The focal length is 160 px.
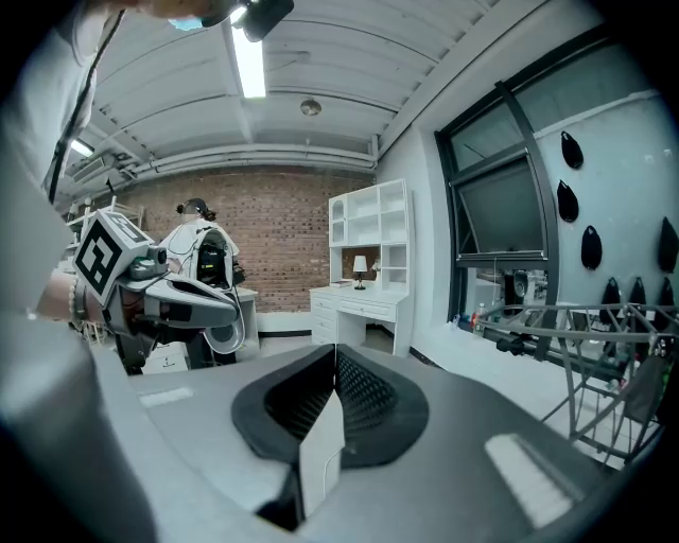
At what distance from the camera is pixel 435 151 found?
53.44 inches

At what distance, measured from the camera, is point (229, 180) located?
6.214 ft

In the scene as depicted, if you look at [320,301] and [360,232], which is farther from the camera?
[360,232]

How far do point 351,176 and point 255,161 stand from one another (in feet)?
4.692

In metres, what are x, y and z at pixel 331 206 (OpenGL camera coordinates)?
(-0.064, 0.735, -1.942)

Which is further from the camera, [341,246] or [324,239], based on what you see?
[324,239]

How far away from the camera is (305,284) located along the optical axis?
2180 mm

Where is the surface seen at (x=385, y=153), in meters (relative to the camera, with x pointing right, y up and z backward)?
(0.720, 1.642, -2.028)

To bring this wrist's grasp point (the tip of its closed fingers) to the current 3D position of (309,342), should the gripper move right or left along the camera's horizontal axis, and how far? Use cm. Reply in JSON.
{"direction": "left", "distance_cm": 35.1}

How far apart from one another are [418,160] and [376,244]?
102.6cm

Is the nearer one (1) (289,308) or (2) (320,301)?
(2) (320,301)

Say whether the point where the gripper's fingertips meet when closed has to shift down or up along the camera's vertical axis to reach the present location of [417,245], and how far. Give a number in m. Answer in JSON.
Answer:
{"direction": "up", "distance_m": 0.255}

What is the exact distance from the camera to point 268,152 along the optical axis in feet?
5.687

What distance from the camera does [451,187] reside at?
132.6 centimetres

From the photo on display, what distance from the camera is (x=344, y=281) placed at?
6.759 feet

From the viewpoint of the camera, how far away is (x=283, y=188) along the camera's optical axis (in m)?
2.075

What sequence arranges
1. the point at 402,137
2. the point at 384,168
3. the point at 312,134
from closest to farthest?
the point at 402,137 → the point at 312,134 → the point at 384,168

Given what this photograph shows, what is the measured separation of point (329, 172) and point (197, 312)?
2.527 metres

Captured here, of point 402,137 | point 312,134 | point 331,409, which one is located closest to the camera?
point 331,409

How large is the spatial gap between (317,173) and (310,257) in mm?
1247

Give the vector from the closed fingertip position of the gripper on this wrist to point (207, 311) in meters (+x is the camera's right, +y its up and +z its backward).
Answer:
(-0.133, 0.003, -0.036)

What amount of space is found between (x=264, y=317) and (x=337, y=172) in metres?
2.361

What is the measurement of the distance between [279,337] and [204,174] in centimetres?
263.8

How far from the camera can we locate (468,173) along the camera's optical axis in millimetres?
1100

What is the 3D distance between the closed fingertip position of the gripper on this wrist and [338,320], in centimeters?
150.6

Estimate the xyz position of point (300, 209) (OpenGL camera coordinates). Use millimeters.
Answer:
(-499, 771, -2138)

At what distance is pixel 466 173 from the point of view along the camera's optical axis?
1.122 meters
